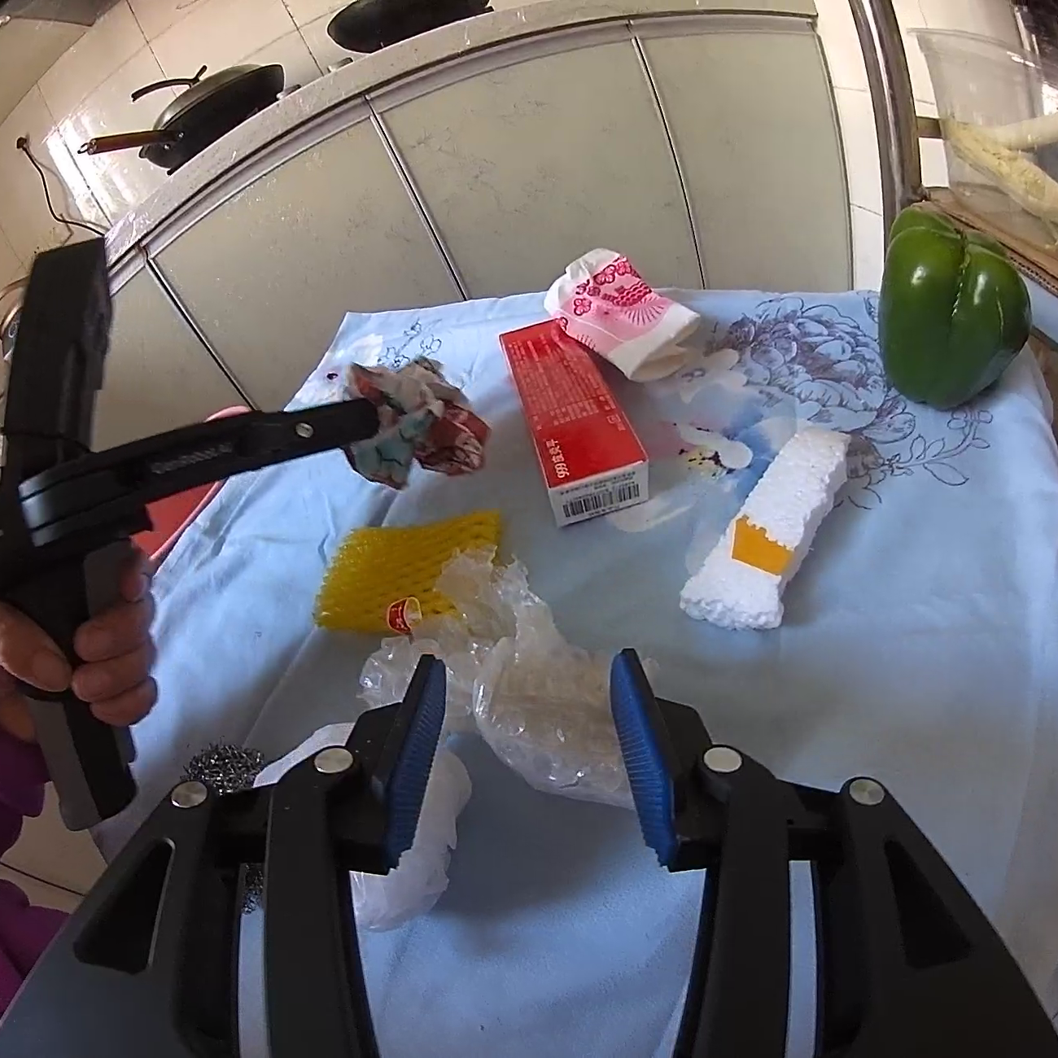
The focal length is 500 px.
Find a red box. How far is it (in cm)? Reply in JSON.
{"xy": [586, 442], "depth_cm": 20.1}
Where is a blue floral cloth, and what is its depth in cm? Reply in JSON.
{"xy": [929, 659], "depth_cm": 12.0}
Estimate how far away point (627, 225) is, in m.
0.670
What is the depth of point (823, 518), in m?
0.168
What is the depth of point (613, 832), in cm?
12.8
